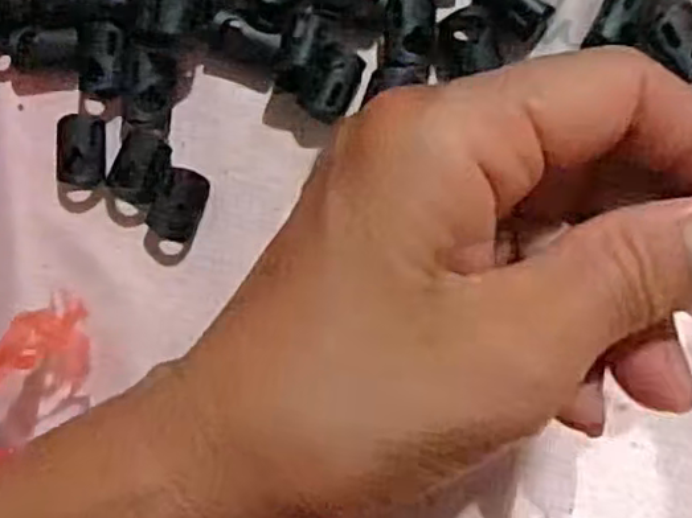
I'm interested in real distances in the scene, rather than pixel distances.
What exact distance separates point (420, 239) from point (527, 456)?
100mm

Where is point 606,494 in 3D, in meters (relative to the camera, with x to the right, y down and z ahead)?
(0.065, 0.061, 0.239)

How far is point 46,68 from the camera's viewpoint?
23.0cm

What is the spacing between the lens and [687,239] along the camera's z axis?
0.174 meters

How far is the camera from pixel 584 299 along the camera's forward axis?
0.534ft

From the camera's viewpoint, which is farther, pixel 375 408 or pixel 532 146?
pixel 532 146

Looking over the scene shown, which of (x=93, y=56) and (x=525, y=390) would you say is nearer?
(x=525, y=390)

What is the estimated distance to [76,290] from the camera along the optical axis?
22.9 centimetres

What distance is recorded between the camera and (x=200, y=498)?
15.4cm

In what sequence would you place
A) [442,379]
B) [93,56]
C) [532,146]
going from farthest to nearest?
[93,56] > [532,146] > [442,379]

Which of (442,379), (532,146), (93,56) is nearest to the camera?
(442,379)

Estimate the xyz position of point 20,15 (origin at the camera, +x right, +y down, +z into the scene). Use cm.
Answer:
(-9.1, -6.9, 21.8)

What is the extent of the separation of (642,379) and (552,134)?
57mm

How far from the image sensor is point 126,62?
22.2 cm

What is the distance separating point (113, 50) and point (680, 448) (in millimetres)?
182

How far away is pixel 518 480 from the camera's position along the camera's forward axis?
236mm

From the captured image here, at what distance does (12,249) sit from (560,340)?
0.149 meters

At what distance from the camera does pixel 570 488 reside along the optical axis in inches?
9.37

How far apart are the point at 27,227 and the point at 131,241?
0.102ft

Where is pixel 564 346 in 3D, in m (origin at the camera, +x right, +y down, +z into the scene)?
(0.036, 0.015, 0.156)

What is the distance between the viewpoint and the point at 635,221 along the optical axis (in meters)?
0.175

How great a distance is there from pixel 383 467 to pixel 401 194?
0.049 metres

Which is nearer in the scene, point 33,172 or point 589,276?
point 589,276
